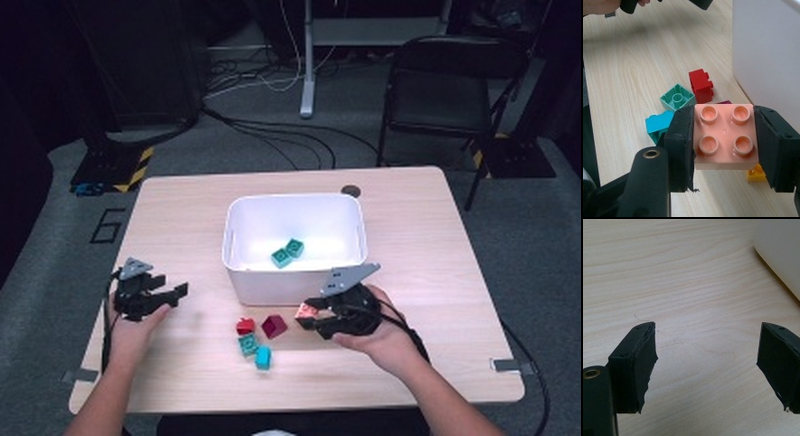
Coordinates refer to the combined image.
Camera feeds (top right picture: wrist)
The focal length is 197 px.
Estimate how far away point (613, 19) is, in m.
0.389
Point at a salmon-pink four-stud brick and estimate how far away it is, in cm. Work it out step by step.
Pixel: (724, 136)
Opposite edges: (726, 104), (726, 169)
Apparent span = 169 - 104 = 65 px
Physical span ~ 3.5 cm
Distance = focal length * physical span / apparent span = 197 * 3.5 / 65 = 10.6 cm
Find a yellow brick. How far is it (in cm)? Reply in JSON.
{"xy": [756, 173], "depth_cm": 19.0}
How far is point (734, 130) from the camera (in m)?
0.100
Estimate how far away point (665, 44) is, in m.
0.333
